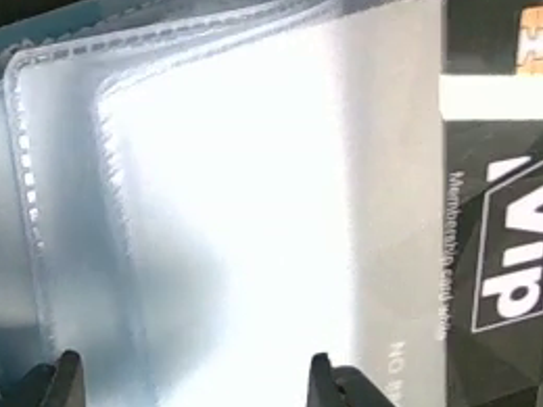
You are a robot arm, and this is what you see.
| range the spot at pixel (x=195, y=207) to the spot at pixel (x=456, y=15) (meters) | 0.04 |
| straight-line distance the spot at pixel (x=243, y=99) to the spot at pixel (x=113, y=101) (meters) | 0.02 |
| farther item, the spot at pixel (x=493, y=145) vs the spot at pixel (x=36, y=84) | spot at pixel (x=493, y=145) |
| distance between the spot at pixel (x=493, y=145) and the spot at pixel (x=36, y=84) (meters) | 0.07 |
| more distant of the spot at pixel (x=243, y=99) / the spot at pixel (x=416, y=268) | spot at pixel (x=416, y=268) |
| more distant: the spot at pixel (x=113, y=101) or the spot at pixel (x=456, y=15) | spot at pixel (x=456, y=15) |
